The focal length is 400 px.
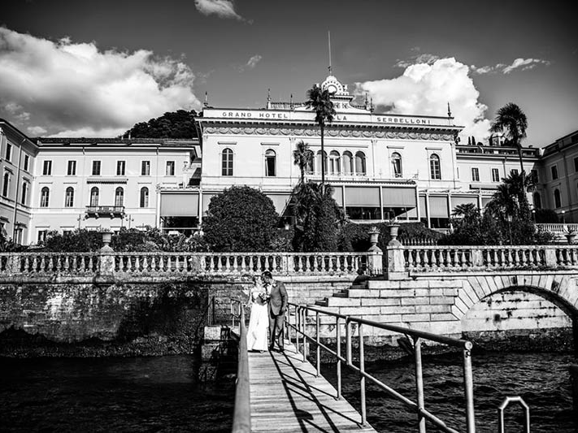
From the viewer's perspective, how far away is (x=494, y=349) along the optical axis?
1361 cm

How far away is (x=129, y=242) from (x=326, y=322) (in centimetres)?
1525

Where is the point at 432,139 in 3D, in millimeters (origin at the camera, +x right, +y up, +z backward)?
(16684, 8960, -46224)

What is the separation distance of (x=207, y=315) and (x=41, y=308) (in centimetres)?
604

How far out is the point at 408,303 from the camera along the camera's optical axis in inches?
509

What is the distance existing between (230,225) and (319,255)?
23.3 ft

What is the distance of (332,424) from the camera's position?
4.65 meters

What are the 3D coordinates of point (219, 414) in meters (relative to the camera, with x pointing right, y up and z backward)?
(-1.47, -4.21, -8.40)

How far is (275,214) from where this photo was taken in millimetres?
27413

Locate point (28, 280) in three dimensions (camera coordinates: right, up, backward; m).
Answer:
(-9.55, -2.35, -14.41)

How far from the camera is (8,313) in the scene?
46.9 ft

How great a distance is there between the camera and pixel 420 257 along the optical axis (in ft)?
50.4

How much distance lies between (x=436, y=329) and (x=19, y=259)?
49.9 feet

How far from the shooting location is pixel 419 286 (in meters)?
13.1

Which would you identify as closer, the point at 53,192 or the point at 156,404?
the point at 156,404

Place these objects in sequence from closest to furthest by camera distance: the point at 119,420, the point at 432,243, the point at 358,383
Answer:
the point at 119,420, the point at 358,383, the point at 432,243

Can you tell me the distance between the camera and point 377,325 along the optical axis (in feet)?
14.6

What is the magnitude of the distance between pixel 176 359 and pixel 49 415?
5283 millimetres

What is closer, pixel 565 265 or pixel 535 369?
pixel 535 369

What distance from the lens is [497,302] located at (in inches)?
548

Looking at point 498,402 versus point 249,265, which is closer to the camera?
point 498,402

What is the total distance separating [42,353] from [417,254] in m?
13.7

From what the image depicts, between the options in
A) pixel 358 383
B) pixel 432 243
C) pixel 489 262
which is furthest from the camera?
pixel 432 243
